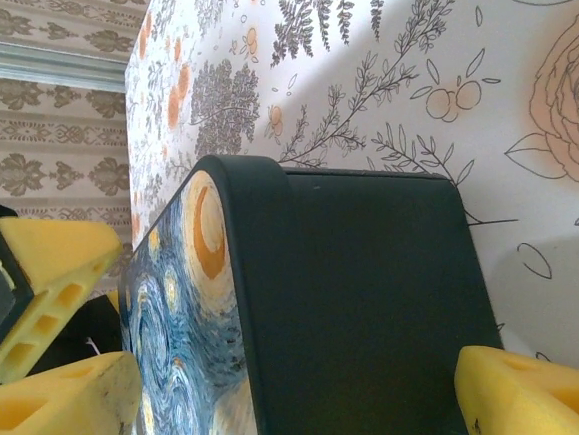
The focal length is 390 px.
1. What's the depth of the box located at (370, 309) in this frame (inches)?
3.5 in
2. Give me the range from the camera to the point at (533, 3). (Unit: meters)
0.096 m
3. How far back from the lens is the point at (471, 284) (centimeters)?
10.6 cm
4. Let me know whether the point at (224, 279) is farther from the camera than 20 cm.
no
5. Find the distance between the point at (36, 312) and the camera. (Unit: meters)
0.130 m
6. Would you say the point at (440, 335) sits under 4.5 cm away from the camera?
no
